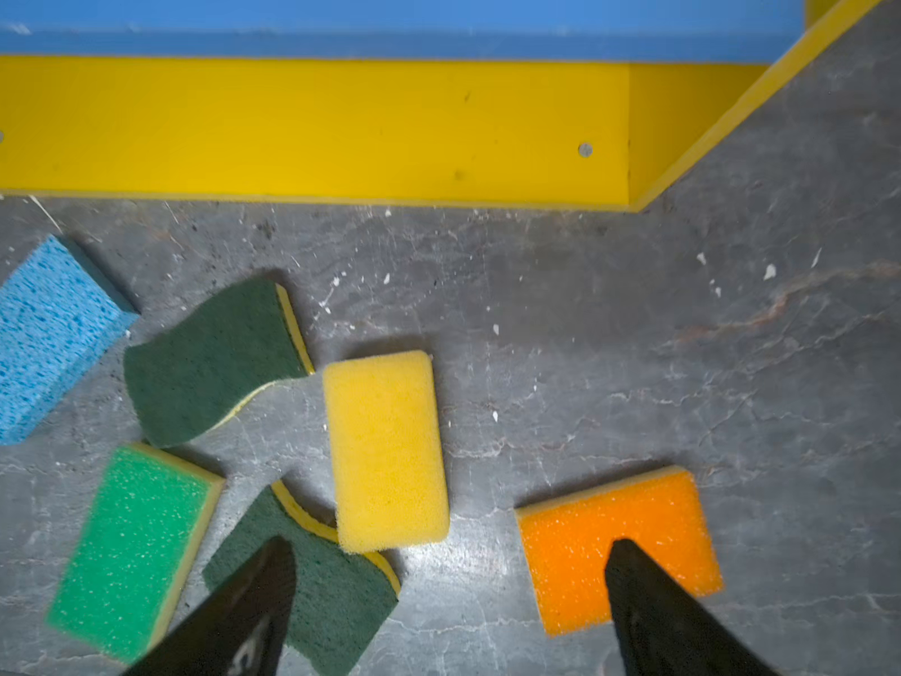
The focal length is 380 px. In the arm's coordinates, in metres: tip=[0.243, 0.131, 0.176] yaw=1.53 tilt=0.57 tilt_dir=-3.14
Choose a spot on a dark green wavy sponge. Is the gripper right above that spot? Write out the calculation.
Dark green wavy sponge: at (346, 585)
Where the gripper would land: (465, 443)
Offset right in the image ≈ -0.076 m
Offset up in the image ≈ -0.082 m
Image right, in the arm's axes = (cos(yaw), sin(yaw)) = (cos(1.53), sin(1.53)) = (0.041, 0.999)
Image up, in the arm's axes = (-sin(yaw), cos(yaw)) = (-0.999, 0.041)
Move = offset right × image right + offset up × image up = -0.076 × (0.041, 0.999) + (-0.082) × (-0.999, 0.041) = (0.079, -0.079) m
Goal = tip + move = (0.243, 0.131) + (0.079, -0.079) = (0.322, 0.052) m
Distance to move = √(0.079² + (-0.079)²) = 0.112 m
Lined up (within 0.02 m)? 0.112 ≥ 0.02, so no
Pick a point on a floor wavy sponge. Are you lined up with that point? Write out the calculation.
Floor wavy sponge: at (233, 348)
Where the gripper would land: (465, 443)
Offset right in the image ≈ -0.153 m
Offset up in the image ≈ 0.059 m
Image right, in the arm's axes = (cos(yaw), sin(yaw)) = (cos(1.53), sin(1.53)) = (0.041, 0.999)
Image up, in the arm's axes = (-sin(yaw), cos(yaw)) = (-0.999, 0.041)
Move = offset right × image right + offset up × image up = -0.153 × (0.041, 0.999) + 0.059 × (-0.999, 0.041) = (-0.065, -0.150) m
Goal = tip + move = (0.243, 0.131) + (-0.065, -0.150) = (0.178, -0.019) m
Distance to move = √((-0.065)² + (-0.150)²) = 0.163 m
Lined up (within 0.02 m)? 0.163 ≥ 0.02, so no
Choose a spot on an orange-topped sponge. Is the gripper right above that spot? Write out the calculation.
Orange-topped sponge: at (646, 508)
Where the gripper would land: (465, 443)
Offset right in the image ≈ 0.115 m
Offset up in the image ≈ -0.034 m
Image right, in the arm's axes = (cos(yaw), sin(yaw)) = (cos(1.53), sin(1.53)) = (0.041, 0.999)
Image up, in the arm's axes = (-sin(yaw), cos(yaw)) = (-0.999, 0.041)
Move = offset right × image right + offset up × image up = 0.115 × (0.041, 0.999) + (-0.034) × (-0.999, 0.041) = (0.039, 0.113) m
Goal = tip + move = (0.243, 0.131) + (0.039, 0.113) = (0.282, 0.244) m
Distance to move = √(0.039² + 0.113²) = 0.120 m
Lined up (within 0.02 m)? 0.120 ≥ 0.02, so no
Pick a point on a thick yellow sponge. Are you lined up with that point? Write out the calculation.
Thick yellow sponge: at (380, 390)
Where the gripper would land: (465, 443)
Offset right in the image ≈ -0.054 m
Offset up in the image ≈ 0.034 m
Image right, in the arm's axes = (cos(yaw), sin(yaw)) = (cos(1.53), sin(1.53)) = (0.041, 0.999)
Image up, in the arm's axes = (-sin(yaw), cos(yaw)) = (-0.999, 0.041)
Move = offset right × image right + offset up × image up = -0.054 × (0.041, 0.999) + 0.034 × (-0.999, 0.041) = (-0.036, -0.053) m
Goal = tip + move = (0.243, 0.131) + (-0.036, -0.053) = (0.207, 0.078) m
Distance to move = √((-0.036)² + (-0.053)²) = 0.064 m
Lined up (within 0.02 m)? 0.064 ≥ 0.02, so no
